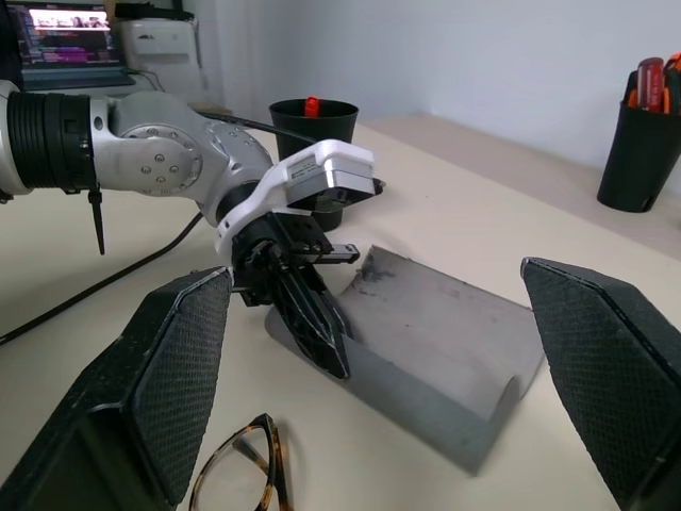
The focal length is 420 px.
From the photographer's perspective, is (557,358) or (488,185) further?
(488,185)

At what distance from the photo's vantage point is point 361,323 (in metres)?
0.296

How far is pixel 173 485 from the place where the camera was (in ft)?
0.222

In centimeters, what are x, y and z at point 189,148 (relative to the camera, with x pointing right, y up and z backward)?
(-9.0, 6.7, -26.1)

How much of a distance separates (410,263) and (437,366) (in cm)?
10.9

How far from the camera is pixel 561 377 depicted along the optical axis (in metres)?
0.084

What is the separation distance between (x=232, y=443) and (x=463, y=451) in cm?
12.0

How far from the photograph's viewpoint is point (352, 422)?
0.234 m

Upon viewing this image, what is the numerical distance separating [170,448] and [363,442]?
0.578 ft

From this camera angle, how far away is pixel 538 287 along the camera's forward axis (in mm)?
94

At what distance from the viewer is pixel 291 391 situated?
0.250 m

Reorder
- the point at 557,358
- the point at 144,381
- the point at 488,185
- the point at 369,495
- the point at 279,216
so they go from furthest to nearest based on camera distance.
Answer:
the point at 488,185
the point at 279,216
the point at 369,495
the point at 557,358
the point at 144,381

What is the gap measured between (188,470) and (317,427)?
169 mm

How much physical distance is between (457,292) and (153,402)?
0.941 ft

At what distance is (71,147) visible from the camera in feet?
0.788

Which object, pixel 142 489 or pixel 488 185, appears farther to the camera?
pixel 488 185

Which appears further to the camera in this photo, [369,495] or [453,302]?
[453,302]

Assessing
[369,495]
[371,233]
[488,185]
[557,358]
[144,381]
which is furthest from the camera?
[488,185]

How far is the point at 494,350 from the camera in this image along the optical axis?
0.275 meters

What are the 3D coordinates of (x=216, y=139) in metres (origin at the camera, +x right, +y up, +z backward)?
(-0.078, 0.077, -0.276)

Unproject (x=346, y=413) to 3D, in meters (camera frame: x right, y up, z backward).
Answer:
(0.007, -0.089, -0.239)

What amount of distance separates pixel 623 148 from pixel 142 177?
1.678ft

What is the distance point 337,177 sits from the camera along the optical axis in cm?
22.8
